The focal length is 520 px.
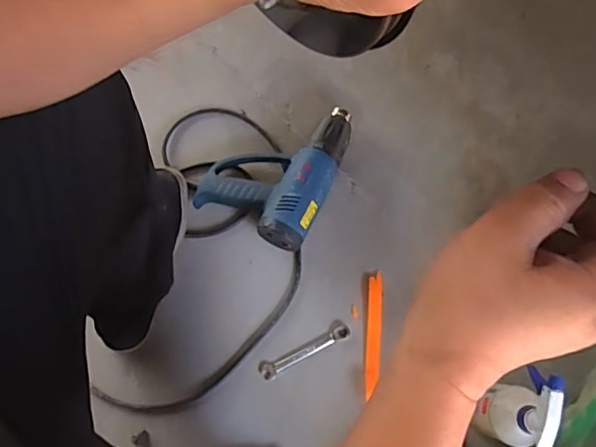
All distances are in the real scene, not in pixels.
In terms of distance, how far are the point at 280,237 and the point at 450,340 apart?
20.10 inches

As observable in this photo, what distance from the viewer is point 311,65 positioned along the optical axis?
89.0 centimetres

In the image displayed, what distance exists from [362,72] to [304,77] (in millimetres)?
100

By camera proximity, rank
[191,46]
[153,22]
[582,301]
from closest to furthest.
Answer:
[582,301]
[153,22]
[191,46]

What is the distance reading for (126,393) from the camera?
0.759m

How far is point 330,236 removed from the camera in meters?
0.821

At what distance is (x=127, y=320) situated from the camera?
67.4 cm

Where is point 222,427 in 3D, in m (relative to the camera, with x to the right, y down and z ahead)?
(-0.108, 0.292, 0.740)

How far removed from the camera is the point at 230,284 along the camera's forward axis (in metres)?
0.806

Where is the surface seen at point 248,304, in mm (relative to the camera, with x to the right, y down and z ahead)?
(-76, 125, 797)

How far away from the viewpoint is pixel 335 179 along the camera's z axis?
32.91 inches

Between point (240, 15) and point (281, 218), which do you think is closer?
point (281, 218)

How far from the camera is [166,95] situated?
899 mm

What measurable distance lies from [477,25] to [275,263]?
1.779 ft

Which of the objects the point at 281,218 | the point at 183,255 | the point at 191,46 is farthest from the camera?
the point at 191,46

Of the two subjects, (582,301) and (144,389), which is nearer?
(582,301)

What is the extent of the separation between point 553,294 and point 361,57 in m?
0.717

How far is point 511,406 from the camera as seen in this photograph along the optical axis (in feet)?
2.063

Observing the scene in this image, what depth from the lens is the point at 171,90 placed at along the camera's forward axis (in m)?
0.906

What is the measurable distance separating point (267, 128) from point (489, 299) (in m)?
0.678

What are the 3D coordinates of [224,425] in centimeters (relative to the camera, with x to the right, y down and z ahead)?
(-10.5, 28.9, 74.0)

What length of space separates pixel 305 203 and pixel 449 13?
437 mm

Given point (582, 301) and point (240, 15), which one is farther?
point (240, 15)
